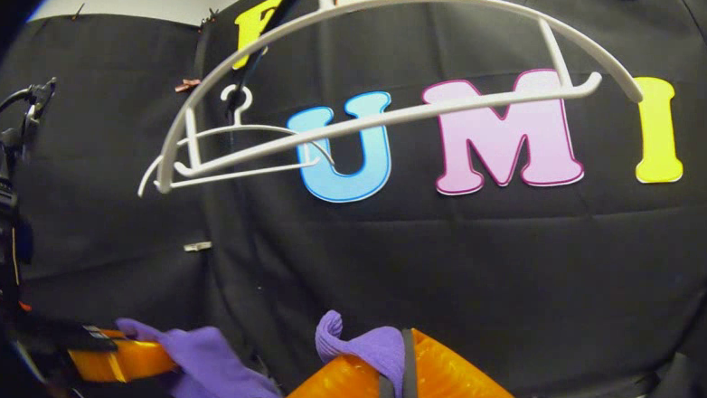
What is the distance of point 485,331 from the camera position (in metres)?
0.65

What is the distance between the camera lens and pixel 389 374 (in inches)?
3.59

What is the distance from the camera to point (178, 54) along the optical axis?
97.0cm

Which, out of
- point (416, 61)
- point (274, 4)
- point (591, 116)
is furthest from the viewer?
point (274, 4)

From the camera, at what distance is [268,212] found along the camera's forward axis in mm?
899

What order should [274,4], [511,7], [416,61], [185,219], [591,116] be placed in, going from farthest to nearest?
[185,219] > [274,4] > [416,61] > [591,116] > [511,7]

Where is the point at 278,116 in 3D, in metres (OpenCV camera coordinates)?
(-0.238, -0.285, 0.838)

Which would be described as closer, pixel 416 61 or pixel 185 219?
pixel 416 61

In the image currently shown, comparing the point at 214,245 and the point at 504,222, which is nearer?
the point at 504,222

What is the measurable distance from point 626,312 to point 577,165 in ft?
1.65

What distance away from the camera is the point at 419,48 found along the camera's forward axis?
24.74 inches

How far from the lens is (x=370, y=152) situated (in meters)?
0.72

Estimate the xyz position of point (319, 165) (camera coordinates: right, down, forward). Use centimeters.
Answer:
(-9.5, -10.6, 79.3)

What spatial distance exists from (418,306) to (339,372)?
70.0 cm

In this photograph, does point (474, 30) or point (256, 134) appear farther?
point (256, 134)

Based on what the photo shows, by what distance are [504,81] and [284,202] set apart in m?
0.71

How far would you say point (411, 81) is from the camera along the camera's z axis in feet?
2.13

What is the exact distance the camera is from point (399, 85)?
66.5 centimetres

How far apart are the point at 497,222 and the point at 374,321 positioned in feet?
1.60

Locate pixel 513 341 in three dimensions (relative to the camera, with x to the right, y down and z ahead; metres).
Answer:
(0.421, 0.450, 0.615)

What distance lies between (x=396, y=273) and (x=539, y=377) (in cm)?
61.3

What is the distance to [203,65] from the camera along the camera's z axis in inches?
37.32

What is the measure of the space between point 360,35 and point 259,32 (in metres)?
0.42
